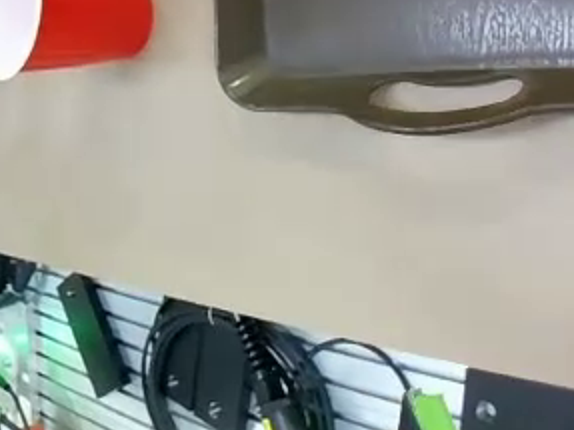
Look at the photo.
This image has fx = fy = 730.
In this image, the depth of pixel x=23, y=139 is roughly 0.64 m.
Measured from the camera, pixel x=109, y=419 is 0.85 m away.
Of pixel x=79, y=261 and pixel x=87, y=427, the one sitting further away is pixel x=87, y=427.
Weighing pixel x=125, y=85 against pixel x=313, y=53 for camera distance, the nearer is pixel x=313, y=53.
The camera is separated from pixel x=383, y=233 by 0.40 m.
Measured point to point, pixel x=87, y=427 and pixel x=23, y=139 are 0.42 m apart.
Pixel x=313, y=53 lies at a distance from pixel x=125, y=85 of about 0.18 m.
